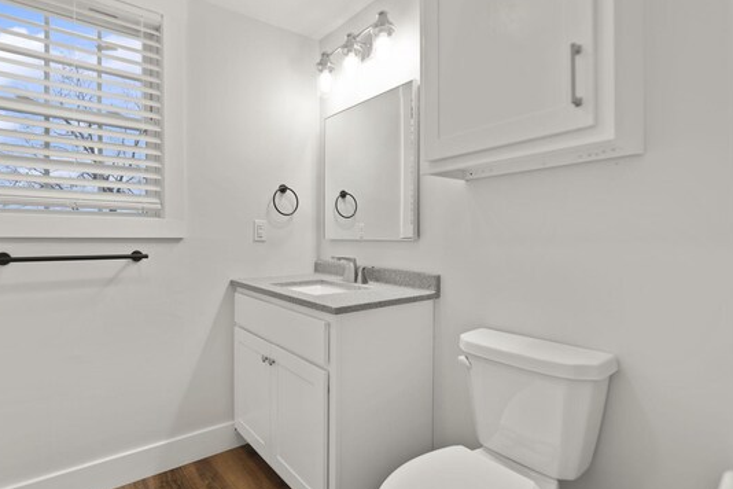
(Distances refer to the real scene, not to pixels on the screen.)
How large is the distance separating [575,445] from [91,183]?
77.9 inches

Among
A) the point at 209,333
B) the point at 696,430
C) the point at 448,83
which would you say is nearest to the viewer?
the point at 696,430

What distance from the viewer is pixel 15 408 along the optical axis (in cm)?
161

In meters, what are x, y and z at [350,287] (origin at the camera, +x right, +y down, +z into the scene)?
(-0.08, 0.21, 2.06)

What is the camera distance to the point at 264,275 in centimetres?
225

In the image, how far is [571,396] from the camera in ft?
3.84

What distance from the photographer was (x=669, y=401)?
1.15 meters

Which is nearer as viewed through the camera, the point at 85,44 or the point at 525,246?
the point at 525,246

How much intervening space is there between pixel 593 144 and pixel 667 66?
0.31 m

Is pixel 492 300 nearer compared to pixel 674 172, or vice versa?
pixel 674 172

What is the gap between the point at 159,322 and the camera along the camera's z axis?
192 cm

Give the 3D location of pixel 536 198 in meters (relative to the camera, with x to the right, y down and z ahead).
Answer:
(0.56, -0.15, 1.42)

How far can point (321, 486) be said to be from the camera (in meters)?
1.47

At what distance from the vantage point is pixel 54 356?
1.68m

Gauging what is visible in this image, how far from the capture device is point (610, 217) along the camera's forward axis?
4.08 ft

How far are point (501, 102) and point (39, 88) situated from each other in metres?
1.78

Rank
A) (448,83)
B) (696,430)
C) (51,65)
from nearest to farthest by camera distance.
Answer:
(696,430)
(448,83)
(51,65)

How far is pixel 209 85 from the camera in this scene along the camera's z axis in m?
2.03

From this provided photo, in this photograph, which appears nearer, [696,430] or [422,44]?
[696,430]

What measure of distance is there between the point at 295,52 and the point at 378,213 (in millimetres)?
1079

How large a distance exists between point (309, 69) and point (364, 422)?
189 centimetres

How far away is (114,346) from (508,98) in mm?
1833

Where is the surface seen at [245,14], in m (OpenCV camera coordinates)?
(-0.63, -1.18, 2.14)
